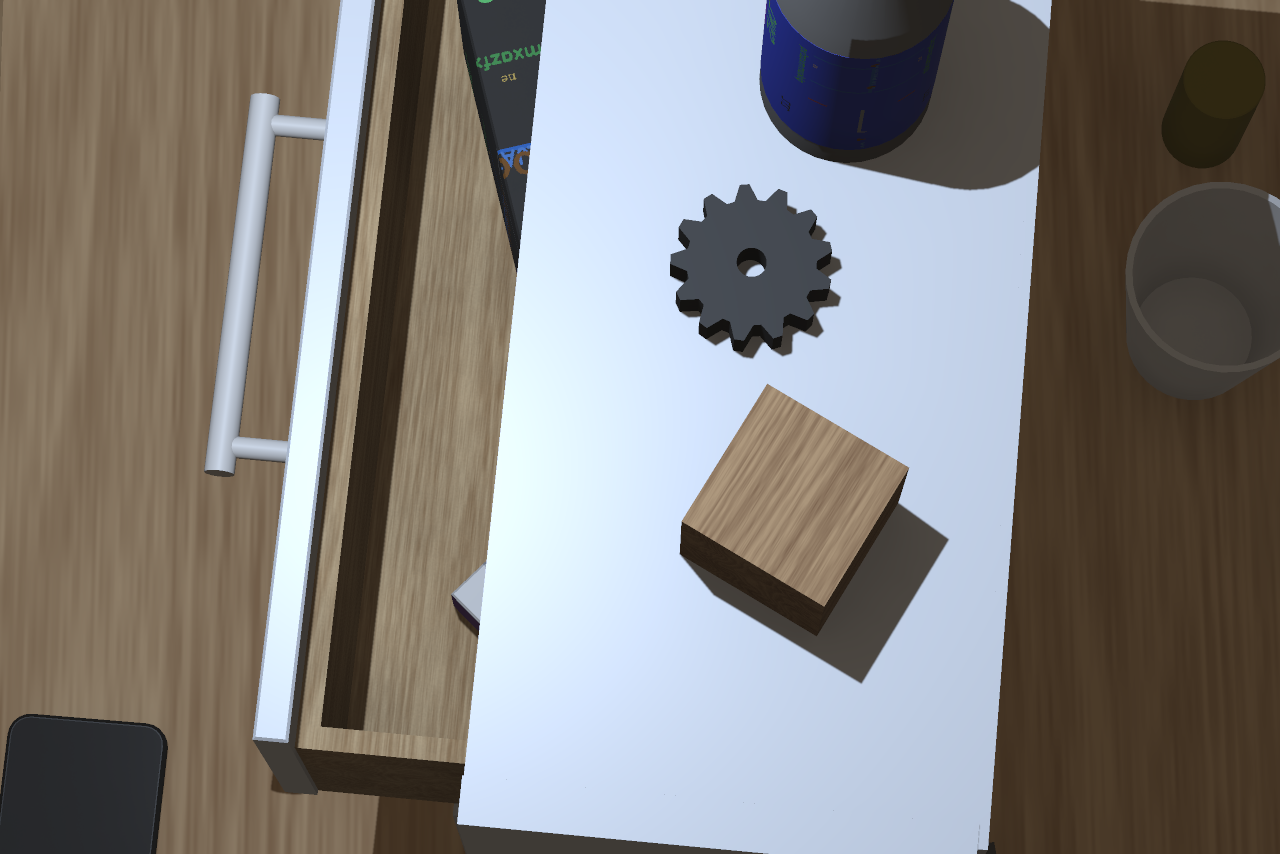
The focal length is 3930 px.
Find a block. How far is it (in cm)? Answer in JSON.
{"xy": [791, 509], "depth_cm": 125.9}
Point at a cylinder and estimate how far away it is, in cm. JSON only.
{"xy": [1213, 104], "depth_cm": 174.4}
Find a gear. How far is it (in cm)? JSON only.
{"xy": [760, 243], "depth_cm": 131.9}
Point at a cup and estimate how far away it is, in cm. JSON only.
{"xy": [1205, 289], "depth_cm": 179.9}
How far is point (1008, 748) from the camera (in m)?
1.754
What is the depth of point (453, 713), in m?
1.443
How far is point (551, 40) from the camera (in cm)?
135.2
